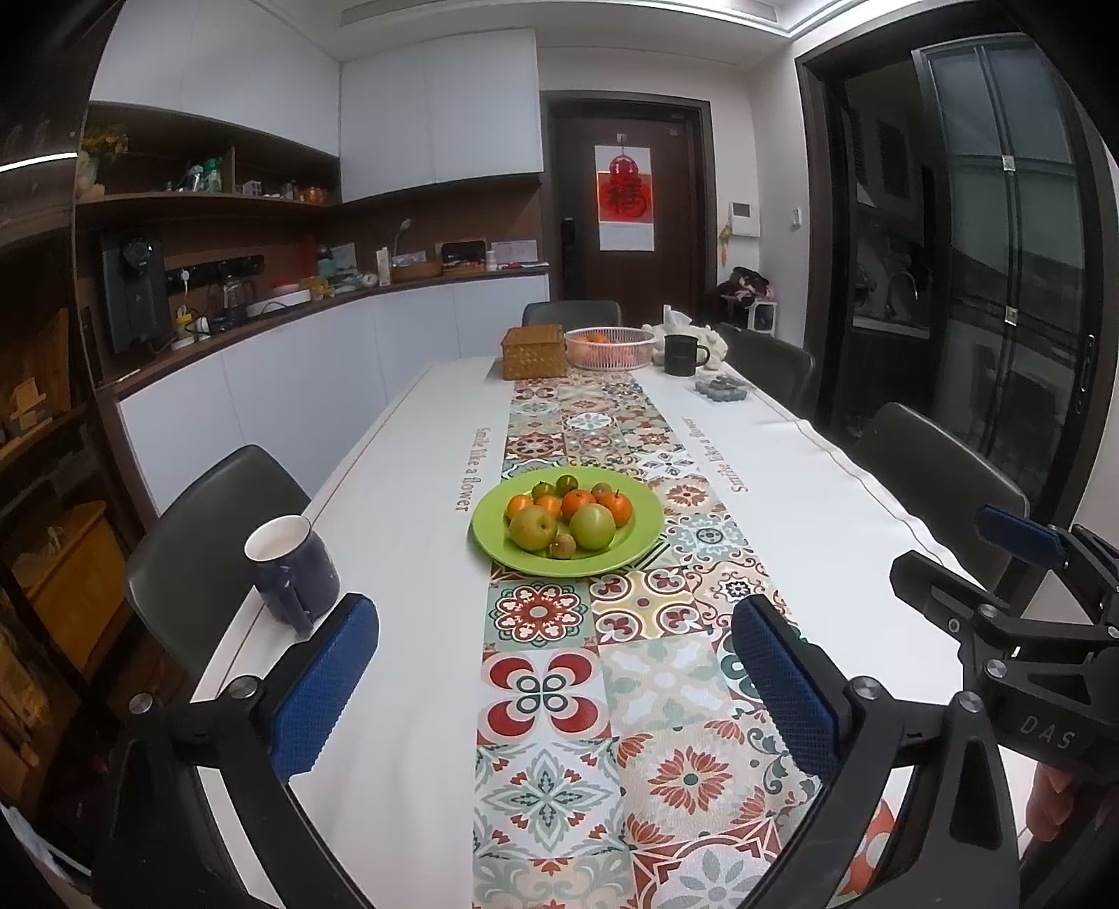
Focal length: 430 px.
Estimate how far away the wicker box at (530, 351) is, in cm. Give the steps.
Real size: about 15.2 cm
Edge pixels: (503, 353), (564, 350)
Size in pixels = sqrt((564 - 503)^2 + (353 - 350)^2) = 61 px
Depth = focal length * real size / size in pixels = 430 * 15.2 / 61 = 107.1 cm
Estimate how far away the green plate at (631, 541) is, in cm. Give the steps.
Real size: about 22.0 cm
Edge pixels: (471, 521), (664, 521)
Size in pixels = 664 - 471 = 193 px
Depth = focal length * real size / size in pixels = 430 * 22.0 / 193 = 49.0 cm
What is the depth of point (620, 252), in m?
2.27
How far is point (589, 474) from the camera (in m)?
0.58
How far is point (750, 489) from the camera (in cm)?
55.6
